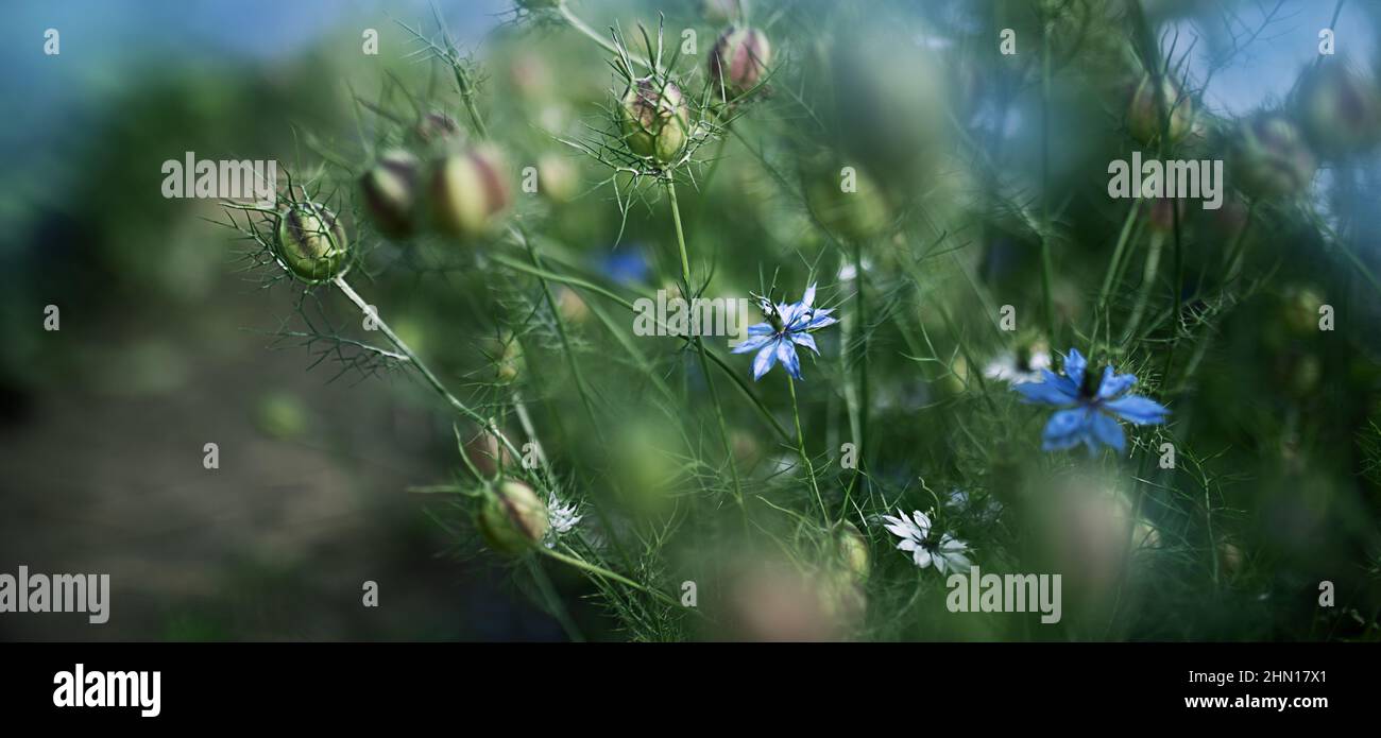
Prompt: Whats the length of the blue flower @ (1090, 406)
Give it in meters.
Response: Approximately 0.038 metres.

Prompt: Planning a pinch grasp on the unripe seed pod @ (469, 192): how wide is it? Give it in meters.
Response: Approximately 0.018 metres.

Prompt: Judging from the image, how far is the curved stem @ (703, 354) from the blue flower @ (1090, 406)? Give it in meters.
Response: Approximately 0.108 metres.

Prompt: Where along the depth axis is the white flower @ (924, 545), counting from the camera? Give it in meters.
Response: Approximately 0.347 metres.

